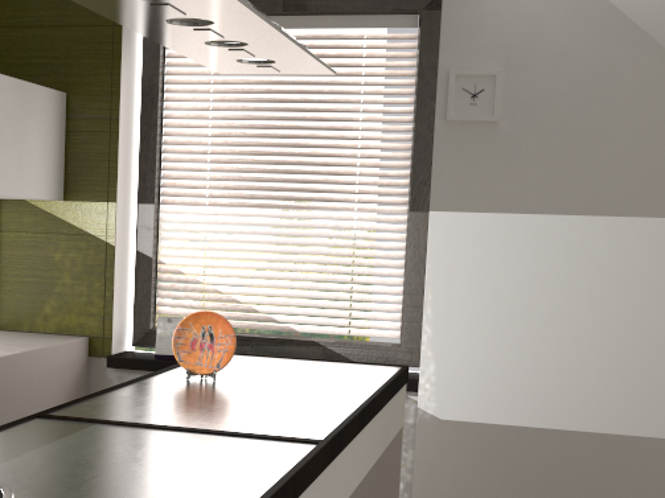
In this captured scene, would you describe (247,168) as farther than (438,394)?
Yes

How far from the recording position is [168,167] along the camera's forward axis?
15.9 feet

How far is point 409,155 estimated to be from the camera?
467cm

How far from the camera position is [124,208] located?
4766mm

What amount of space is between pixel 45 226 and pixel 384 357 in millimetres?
1470

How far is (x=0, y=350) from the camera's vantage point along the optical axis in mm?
4052

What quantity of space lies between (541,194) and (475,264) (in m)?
0.33

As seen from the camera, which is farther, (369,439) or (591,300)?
(591,300)

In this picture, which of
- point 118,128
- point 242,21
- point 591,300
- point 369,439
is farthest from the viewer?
point 118,128

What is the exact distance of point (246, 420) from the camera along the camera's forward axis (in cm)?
262

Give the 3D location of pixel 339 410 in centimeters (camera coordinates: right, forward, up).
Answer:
(2, 285, -39)

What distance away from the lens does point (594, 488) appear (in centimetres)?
425

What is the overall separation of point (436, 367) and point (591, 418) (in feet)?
1.86

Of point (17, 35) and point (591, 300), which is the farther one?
point (17, 35)

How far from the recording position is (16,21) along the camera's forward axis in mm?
4732

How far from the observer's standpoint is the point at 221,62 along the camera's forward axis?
3088mm

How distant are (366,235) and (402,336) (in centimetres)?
42

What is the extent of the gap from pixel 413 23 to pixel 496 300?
1133 mm

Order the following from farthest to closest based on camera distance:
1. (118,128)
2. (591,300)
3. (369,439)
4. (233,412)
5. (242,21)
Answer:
1. (118,128)
2. (591,300)
3. (369,439)
4. (233,412)
5. (242,21)

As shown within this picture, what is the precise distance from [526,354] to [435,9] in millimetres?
1354

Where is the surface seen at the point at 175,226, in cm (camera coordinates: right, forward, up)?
(-65, 484, 9)

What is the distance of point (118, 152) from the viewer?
4.67 meters

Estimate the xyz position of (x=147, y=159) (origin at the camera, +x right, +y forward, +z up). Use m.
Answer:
(-0.76, 4.81, 0.37)
